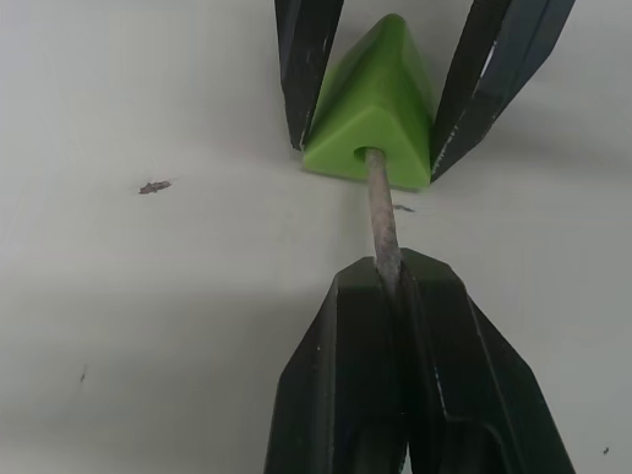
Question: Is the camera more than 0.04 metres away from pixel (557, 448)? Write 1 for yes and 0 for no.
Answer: 1

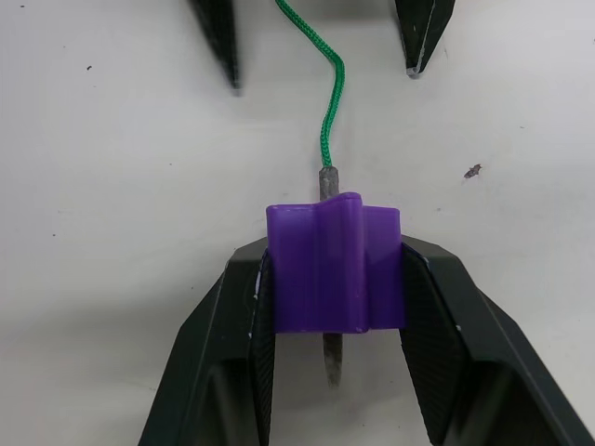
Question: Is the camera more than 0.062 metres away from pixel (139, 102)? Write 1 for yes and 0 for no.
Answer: 1

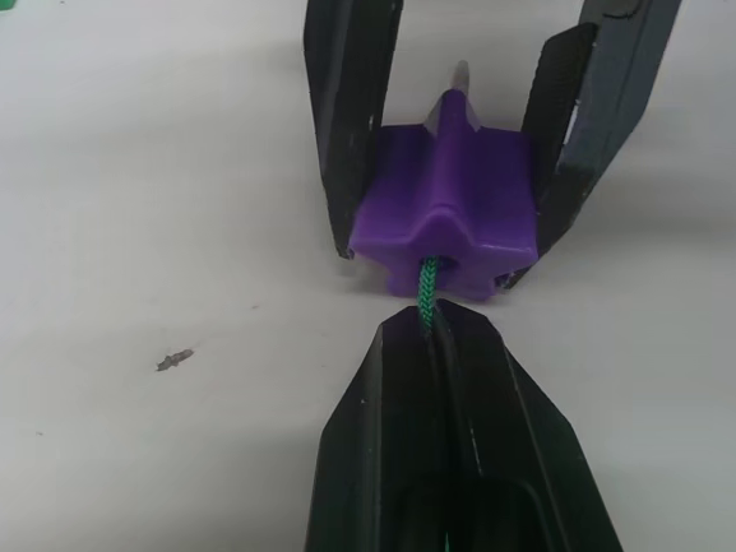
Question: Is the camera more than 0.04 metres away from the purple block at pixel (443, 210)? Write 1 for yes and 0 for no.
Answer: 1

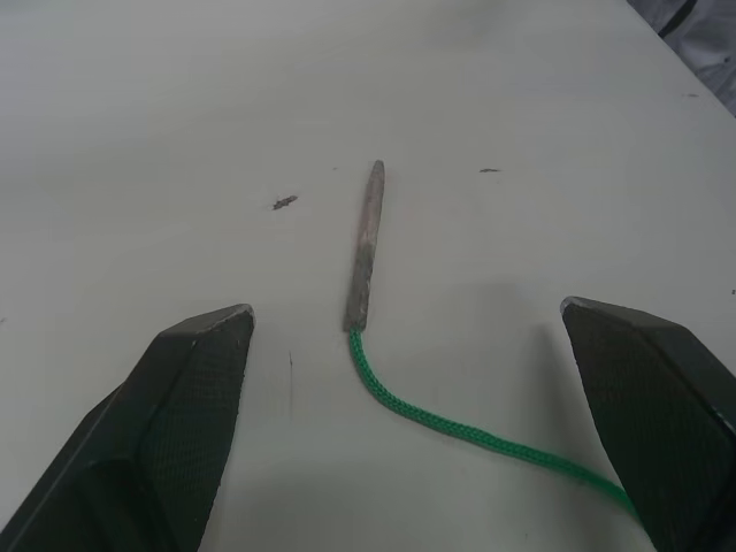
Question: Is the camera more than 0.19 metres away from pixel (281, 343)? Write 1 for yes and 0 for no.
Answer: 0

